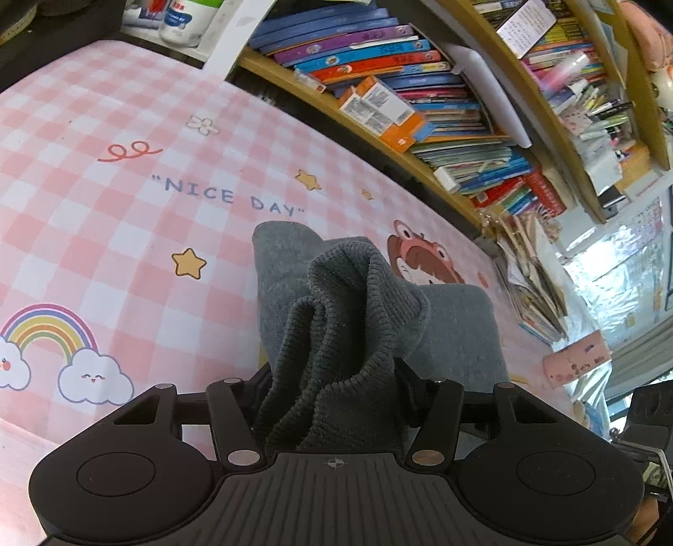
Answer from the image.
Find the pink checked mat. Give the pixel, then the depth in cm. (125, 210), 18.5 centimeters
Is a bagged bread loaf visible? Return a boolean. false
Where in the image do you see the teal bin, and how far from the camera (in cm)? not in frame
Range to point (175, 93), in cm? about 28.5 centimeters
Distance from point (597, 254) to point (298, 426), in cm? about 169.3 centimeters
